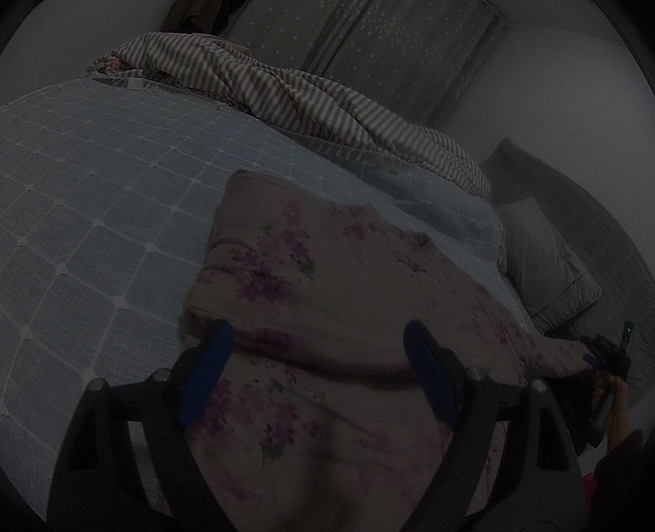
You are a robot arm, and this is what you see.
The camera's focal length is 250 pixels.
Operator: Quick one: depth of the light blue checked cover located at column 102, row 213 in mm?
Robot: 191 mm
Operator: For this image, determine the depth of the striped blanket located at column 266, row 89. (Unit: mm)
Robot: 593 mm
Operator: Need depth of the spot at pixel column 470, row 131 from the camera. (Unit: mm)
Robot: 1671 mm
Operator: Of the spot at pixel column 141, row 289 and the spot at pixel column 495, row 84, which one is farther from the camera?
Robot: the spot at pixel column 495, row 84
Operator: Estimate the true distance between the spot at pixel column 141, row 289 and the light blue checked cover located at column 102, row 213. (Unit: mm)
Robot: 111 mm
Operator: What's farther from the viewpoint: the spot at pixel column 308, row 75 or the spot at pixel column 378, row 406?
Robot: the spot at pixel column 308, row 75
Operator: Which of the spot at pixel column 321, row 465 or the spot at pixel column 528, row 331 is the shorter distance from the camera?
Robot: the spot at pixel column 321, row 465
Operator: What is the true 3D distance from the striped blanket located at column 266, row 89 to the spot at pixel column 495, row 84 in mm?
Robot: 2179 mm
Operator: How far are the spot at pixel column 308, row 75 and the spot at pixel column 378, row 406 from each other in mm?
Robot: 839 mm
